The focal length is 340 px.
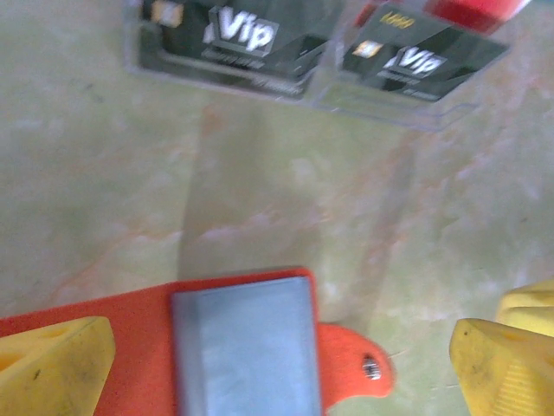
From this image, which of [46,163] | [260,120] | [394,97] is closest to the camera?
[46,163]

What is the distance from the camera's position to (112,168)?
15.2 cm

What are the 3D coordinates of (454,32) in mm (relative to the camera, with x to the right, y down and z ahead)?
(90, -89, 171)

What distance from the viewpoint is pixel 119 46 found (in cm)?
16.1

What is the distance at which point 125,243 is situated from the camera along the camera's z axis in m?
0.150

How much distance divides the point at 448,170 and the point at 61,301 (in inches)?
9.27

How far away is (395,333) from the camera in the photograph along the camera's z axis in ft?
0.648

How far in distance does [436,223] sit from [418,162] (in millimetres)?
41

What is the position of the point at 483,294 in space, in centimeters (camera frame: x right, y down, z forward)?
(14.0, 5.9, 22.9)

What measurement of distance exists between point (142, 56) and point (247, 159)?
6.8 centimetres

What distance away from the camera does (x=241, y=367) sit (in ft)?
0.501

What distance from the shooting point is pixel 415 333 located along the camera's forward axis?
0.203m

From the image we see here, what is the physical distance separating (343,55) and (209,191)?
0.101 meters

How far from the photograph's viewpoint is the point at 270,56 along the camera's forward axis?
6.58 inches

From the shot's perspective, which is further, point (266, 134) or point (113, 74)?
point (266, 134)

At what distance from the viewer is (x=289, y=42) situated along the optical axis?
0.534 ft

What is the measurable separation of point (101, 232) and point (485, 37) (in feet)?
0.695

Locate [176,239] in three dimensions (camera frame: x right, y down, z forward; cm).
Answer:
(-4.7, 1.5, 15.9)

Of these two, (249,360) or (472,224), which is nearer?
(249,360)

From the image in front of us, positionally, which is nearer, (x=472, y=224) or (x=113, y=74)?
(x=113, y=74)

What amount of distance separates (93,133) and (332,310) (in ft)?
0.482

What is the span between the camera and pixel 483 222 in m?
0.238

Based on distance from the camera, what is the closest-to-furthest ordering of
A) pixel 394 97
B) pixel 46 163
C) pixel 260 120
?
pixel 46 163
pixel 260 120
pixel 394 97
